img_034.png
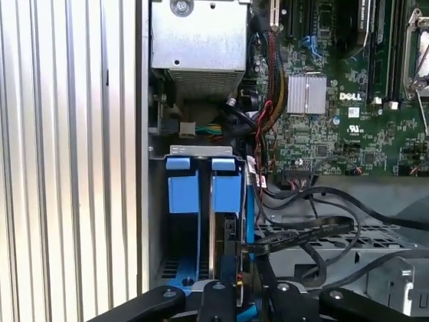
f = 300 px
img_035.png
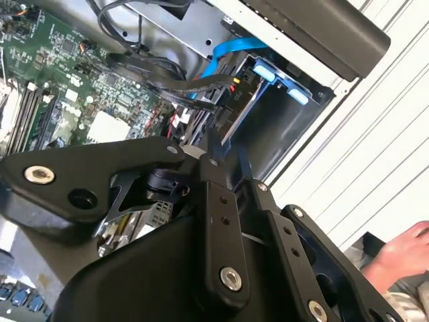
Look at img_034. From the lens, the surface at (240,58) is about 20 centimeters away.
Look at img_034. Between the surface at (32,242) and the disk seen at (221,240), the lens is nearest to the disk seen at (221,240).
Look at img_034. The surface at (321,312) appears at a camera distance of 9 centimeters.
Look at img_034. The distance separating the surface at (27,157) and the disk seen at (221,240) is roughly 28 centimeters.
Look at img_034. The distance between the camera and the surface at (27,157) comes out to 36 centimeters.
